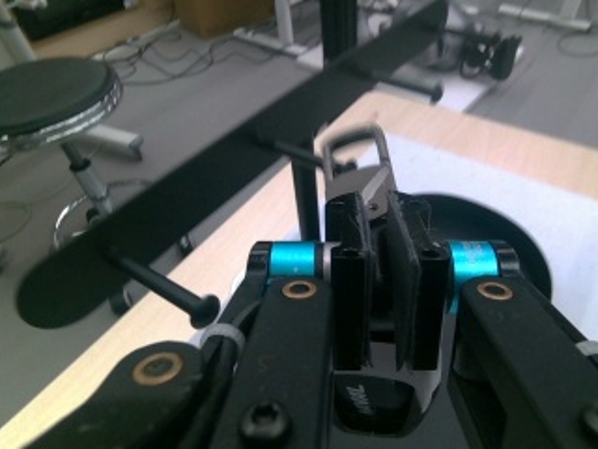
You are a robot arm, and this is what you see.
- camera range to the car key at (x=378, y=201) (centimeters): 11.2
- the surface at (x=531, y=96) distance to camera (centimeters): 157.3
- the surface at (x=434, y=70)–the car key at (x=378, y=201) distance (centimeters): 184.0
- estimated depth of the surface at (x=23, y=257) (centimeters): 124.8
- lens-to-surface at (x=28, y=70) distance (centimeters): 94.7
